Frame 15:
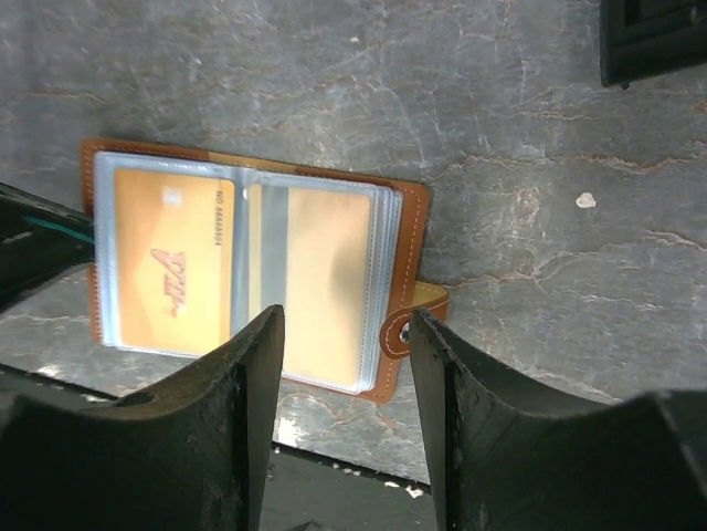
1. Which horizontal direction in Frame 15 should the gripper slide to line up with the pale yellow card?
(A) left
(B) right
A
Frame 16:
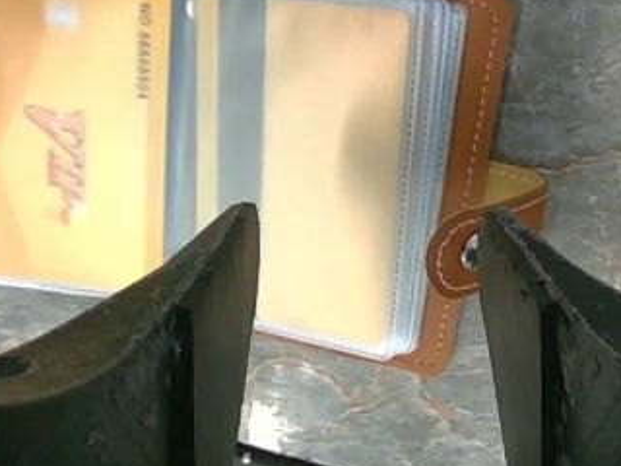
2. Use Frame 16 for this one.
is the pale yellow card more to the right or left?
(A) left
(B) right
A
